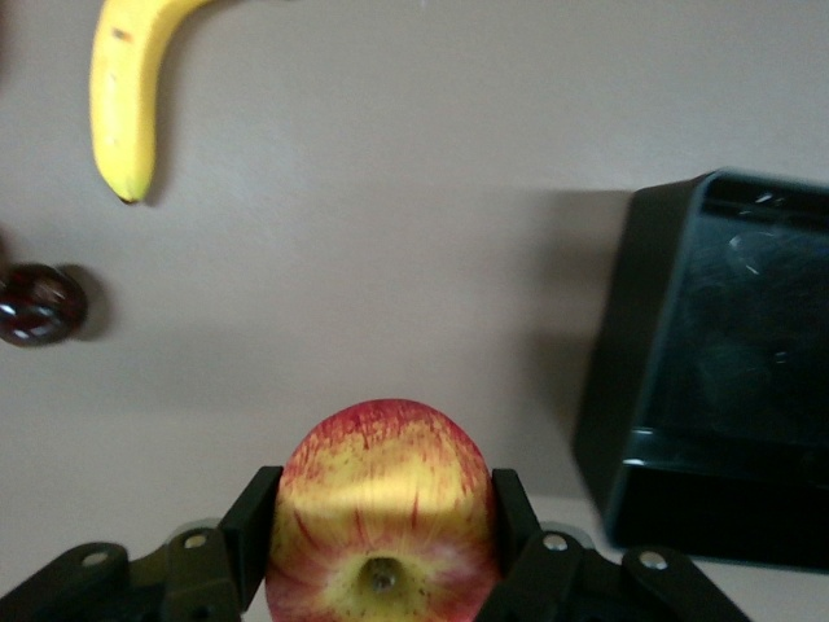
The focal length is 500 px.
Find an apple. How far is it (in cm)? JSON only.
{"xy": [384, 537], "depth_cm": 11.9}
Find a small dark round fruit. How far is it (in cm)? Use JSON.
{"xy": [44, 305], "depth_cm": 34.3}
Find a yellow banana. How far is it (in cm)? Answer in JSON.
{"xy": [134, 33], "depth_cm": 32.0}
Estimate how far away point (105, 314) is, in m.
0.39
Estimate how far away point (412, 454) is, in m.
0.13
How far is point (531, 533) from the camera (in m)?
0.12
